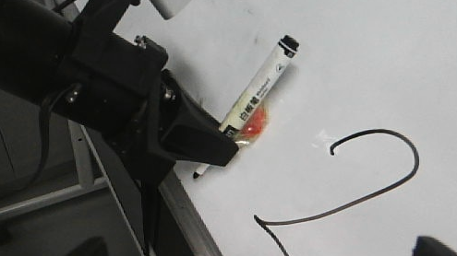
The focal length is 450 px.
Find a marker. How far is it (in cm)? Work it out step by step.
Position in the image: (277, 62)
Endpoints: (225, 135), (293, 38)
Apparent span = sqrt((293 - 225)**2 + (135 - 38)**2) = 118 px
Actual span ~ 8.8 cm
Distance = focal length * actual span / apparent span = 450 * 8.8 / 118 = 33.6 cm
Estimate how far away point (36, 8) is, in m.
0.260
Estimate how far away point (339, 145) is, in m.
0.323
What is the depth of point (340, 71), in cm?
33.7
